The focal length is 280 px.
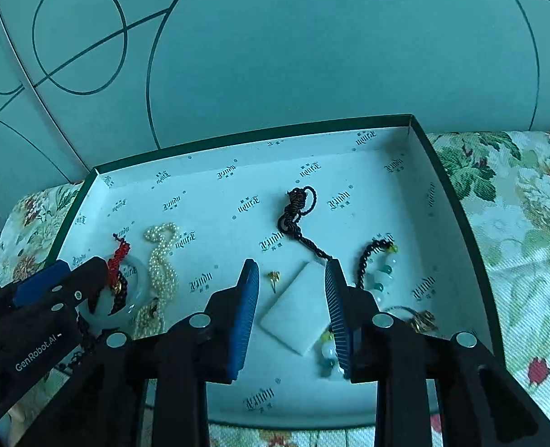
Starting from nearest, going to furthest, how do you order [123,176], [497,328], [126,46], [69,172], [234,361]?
1. [234,361]
2. [497,328]
3. [126,46]
4. [123,176]
5. [69,172]

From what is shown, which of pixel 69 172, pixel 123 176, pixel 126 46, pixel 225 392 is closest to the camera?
pixel 225 392

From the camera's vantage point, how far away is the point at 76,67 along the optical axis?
0.735ft

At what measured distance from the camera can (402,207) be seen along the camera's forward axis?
0.190 metres

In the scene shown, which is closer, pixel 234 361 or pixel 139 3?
pixel 234 361

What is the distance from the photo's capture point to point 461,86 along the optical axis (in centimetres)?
22.1

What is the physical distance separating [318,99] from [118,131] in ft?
0.823

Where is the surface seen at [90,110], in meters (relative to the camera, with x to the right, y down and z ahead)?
(-0.236, -0.135, 0.276)

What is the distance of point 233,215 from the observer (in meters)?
0.222

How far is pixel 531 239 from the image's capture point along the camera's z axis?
146 mm

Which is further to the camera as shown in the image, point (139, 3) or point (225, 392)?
point (139, 3)

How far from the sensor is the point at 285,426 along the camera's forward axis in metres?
0.101

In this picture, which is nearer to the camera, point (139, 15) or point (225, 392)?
point (225, 392)

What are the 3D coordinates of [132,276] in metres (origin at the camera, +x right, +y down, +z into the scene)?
(-0.111, 0.043, 0.197)

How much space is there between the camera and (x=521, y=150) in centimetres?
19.2

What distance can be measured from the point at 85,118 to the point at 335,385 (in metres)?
0.389

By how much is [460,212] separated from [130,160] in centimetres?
28.9

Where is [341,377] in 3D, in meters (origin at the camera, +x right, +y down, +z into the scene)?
(0.035, 0.087, 0.136)

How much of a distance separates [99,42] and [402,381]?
0.346 metres

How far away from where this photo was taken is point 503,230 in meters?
0.159

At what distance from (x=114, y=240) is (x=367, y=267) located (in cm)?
22.3

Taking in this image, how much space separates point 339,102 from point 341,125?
0.202ft

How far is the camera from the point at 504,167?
188 mm
